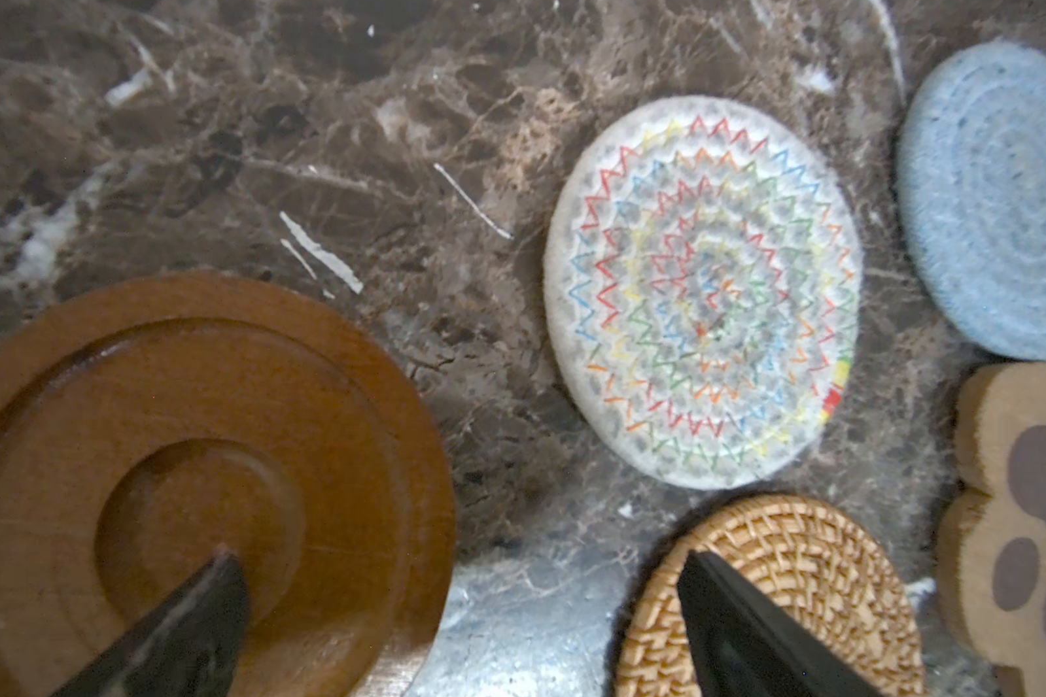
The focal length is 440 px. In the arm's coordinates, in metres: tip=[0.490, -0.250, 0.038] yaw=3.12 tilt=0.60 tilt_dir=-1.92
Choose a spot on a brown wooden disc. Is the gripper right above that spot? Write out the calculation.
Brown wooden disc: at (159, 502)
Spot straight below the gripper: (451, 568)
Error right in the image ≈ -0.062 m
Error up in the image ≈ 0.017 m
Image right, in the arm's axes = (cos(yaw), sin(yaw)) = (cos(3.12), sin(3.12)) = (-1.000, 0.022)
Image up, in the arm's axes = (-sin(yaw), cos(yaw)) = (-0.022, -1.000)
Move = error right × image right + error up × image up = -0.062 × (-1.000, 0.022) + 0.017 × (-0.022, -1.000) = (0.062, -0.018) m
Goal = tip + move = (0.490, -0.250) + (0.062, -0.018) = (0.552, -0.268) m
Length of the move = √(0.062² + (-0.018)²) = 0.065 m
Lined up (within 0.02 m)? 0.065 ≥ 0.02, so no
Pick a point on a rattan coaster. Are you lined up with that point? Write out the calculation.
Rattan coaster: at (794, 584)
Spot straight below the gripper: (451, 568)
Error right in the image ≈ 0.104 m
Error up in the image ≈ -0.016 m
Image right, in the arm's axes = (cos(yaw), sin(yaw)) = (cos(3.12), sin(3.12)) = (-1.000, 0.022)
Image up, in the arm's axes = (-sin(yaw), cos(yaw)) = (-0.022, -1.000)
Move = error right × image right + error up × image up = 0.104 × (-1.000, 0.022) + (-0.016) × (-0.022, -1.000) = (-0.104, 0.018) m
Goal = tip + move = (0.490, -0.250) + (-0.104, 0.018) = (0.386, -0.232) m
Length of the move = √((-0.104)² + 0.018²) = 0.106 m
Lined up (within 0.02 m)? 0.106 ≥ 0.02, so no
